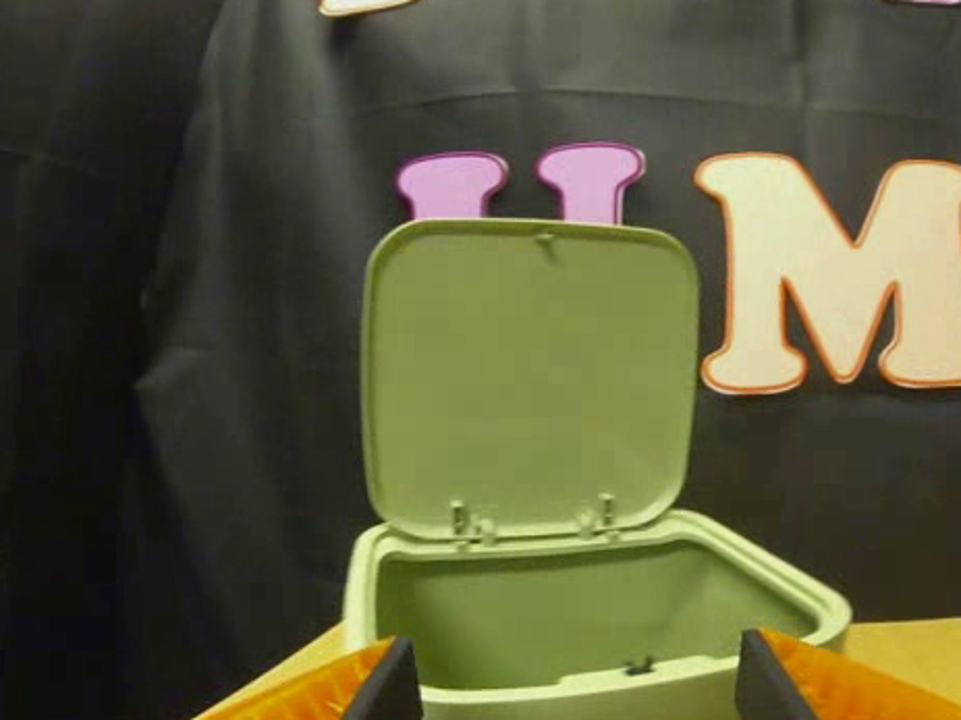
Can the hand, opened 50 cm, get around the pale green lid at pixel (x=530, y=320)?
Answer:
yep
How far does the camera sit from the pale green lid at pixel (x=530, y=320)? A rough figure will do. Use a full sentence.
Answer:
The distance from the camera to the pale green lid at pixel (x=530, y=320) is 36 cm.
